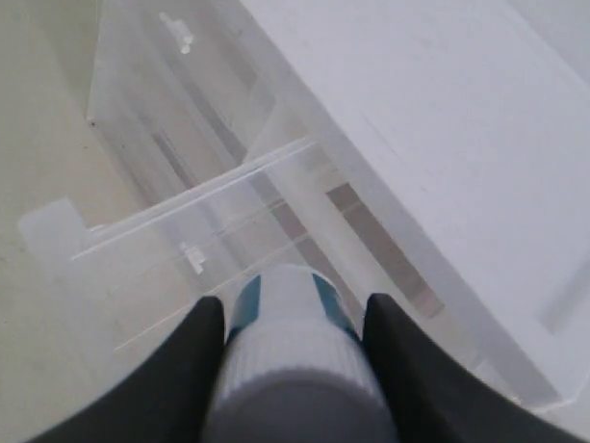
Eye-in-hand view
**Work out how far the surface at (438,440) is from the camera's viewpoint. I need it in inches. Format: JSON**
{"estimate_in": 2.6}

**Camera distance of the white cap located at (293,362), in inches? Format: JSON**
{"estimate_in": 3.2}

**Which of the two, the surface at (457,85) or the surface at (278,393), is further from the camera? Format: JSON**
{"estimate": "surface at (457,85)"}

